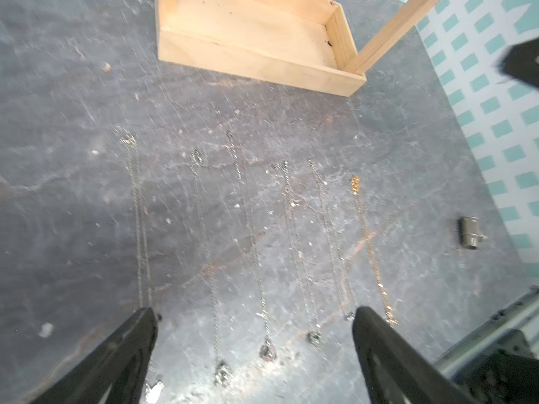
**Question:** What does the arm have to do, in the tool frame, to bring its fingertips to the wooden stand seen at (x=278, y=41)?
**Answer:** Right by 4.6 cm, up by 13.0 cm, forward by 34.9 cm.

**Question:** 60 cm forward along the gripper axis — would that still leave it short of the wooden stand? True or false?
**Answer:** False.

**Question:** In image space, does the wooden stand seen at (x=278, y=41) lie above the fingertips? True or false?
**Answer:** True.

